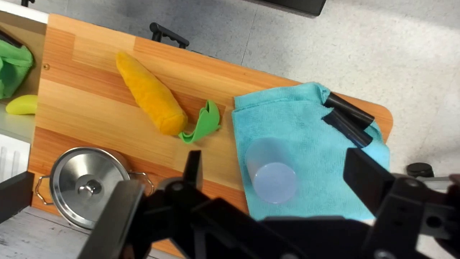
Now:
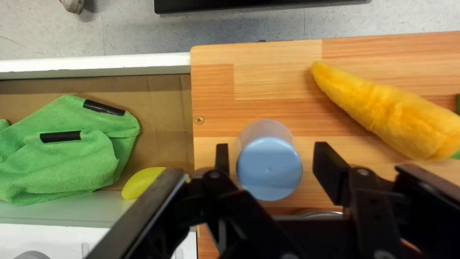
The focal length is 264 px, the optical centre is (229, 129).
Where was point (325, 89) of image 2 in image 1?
[117, 70]
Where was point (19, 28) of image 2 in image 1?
out of view
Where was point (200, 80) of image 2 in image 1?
[52, 38]
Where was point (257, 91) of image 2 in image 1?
[88, 58]
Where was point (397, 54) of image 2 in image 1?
[179, 62]
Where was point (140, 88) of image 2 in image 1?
[37, 30]
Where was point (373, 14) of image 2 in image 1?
[314, 30]
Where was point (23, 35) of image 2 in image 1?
out of view
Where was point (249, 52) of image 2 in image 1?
[88, 29]
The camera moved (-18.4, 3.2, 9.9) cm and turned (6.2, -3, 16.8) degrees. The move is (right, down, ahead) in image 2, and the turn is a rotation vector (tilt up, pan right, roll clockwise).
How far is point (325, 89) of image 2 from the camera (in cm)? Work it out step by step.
In image 1: (117, 70)
Lens distortion: small
Corrected for the turn = (117, 70) rotated by (-6.2, 3, -16.8) degrees = (126, 131)
Shift in x = 126 - 325 = -199 px
Pixels from centre = 126 - 229 = -103 px
Depth = (focal length * move right - pixels from centre * move ahead) / shift = (264 * (-18.4) - (-103) * 9.9) / (-199) = (-4857.6 - (-1019.7)) / (-199) = -3837.9 / (-199) = 19.3 cm
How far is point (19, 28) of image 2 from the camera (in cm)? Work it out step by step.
In image 1: out of view, so can't triangulate
Depth ≈ 86.2 cm
